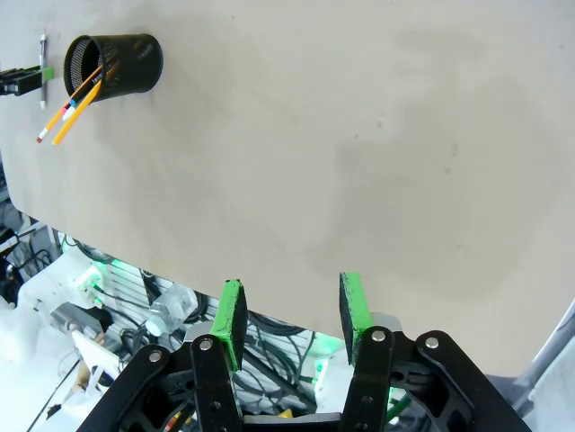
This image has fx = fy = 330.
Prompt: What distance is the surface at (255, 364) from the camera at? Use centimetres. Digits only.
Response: 71.1

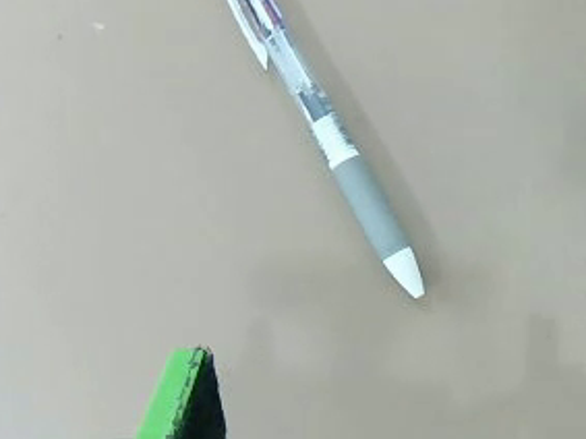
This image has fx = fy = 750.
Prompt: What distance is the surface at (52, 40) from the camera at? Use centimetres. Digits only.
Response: 28.8

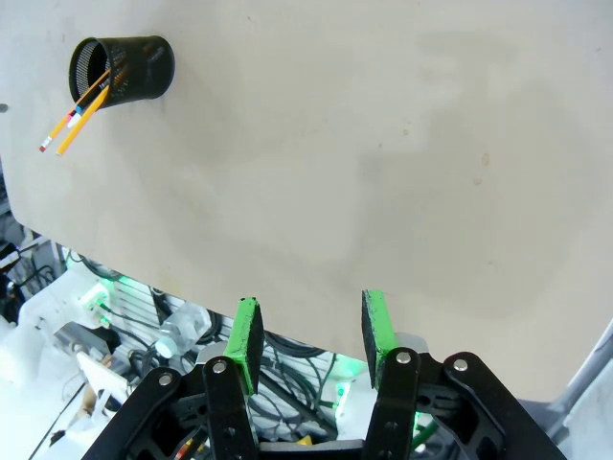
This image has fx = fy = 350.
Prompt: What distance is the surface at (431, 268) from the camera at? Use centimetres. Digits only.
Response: 35.1

